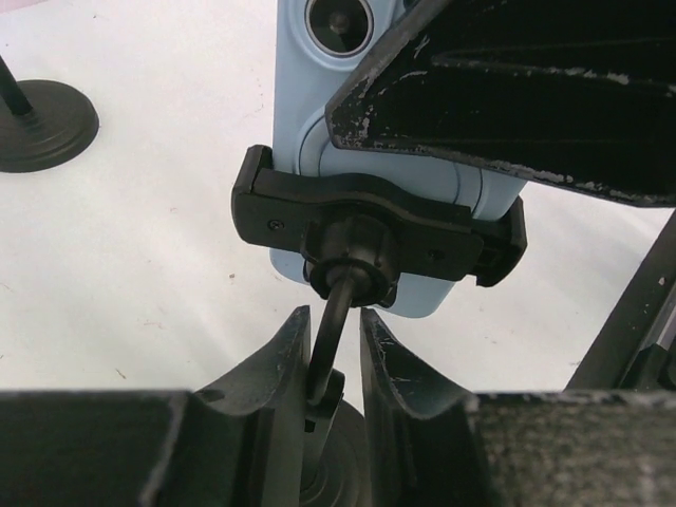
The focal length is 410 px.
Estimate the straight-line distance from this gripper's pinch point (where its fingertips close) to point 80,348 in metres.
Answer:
0.235

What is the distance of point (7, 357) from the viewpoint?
0.279 m

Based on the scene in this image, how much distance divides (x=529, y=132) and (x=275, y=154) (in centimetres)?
7.4

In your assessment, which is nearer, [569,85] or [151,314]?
[569,85]

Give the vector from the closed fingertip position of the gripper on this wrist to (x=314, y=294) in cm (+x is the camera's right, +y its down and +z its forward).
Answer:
(-2.0, 1.3, 18.7)

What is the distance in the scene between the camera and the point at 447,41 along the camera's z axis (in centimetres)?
8.1

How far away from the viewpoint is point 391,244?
0.123 m

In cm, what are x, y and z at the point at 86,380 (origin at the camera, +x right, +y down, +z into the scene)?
(-17.4, 8.5, 27.9)

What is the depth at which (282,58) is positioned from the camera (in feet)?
0.346

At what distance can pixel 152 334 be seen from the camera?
0.989ft

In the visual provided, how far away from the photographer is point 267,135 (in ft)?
1.396

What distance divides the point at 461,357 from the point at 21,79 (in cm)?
50.7

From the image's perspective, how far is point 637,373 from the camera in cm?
33.9

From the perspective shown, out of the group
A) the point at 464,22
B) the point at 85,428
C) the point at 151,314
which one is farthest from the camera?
the point at 151,314

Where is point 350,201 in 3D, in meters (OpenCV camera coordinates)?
(0.002, -0.016, 0.120)

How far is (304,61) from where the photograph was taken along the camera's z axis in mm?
104

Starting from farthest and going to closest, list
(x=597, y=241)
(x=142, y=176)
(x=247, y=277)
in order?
(x=597, y=241)
(x=142, y=176)
(x=247, y=277)

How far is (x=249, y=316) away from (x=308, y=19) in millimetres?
254

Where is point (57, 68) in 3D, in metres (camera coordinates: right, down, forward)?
(-0.304, -0.202, 0.437)

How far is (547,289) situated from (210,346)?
0.960ft

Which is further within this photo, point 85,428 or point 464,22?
point 464,22

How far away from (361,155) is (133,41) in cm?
49.0

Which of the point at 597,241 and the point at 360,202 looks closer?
the point at 360,202

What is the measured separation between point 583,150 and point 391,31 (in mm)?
48

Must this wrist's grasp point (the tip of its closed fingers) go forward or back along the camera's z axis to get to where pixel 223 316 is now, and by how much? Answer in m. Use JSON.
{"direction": "forward", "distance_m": 0.167}

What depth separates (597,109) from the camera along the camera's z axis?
0.079 m

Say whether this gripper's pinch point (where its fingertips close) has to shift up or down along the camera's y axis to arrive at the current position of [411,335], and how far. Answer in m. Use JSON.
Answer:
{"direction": "down", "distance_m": 0.045}
